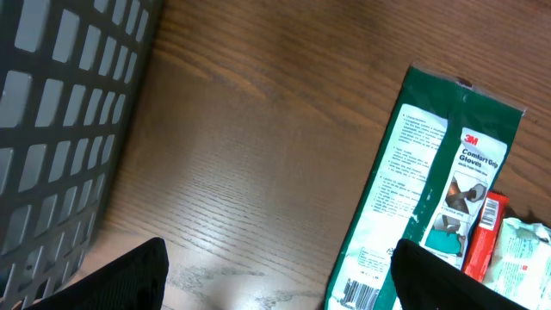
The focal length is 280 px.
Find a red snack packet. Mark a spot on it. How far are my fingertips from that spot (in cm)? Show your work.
Where the fingertips would meet: pixel (274, 254), depth ≈ 9.5 cm
Red snack packet: pixel (483, 244), depth ≈ 30.2 cm
Ahead = object depth − fingertip depth = 30.2 − 9.5 = 20.7 cm
Right of the fingertips ≈ 22.6 cm
Down from the fingertips ≈ 6.4 cm
Total distance = √(ahead² + right² + down²) = √(20.7² + 22.6² + 6.4²) = 31.3 cm
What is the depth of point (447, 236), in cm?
29.5
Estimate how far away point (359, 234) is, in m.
0.300
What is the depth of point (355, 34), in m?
0.289
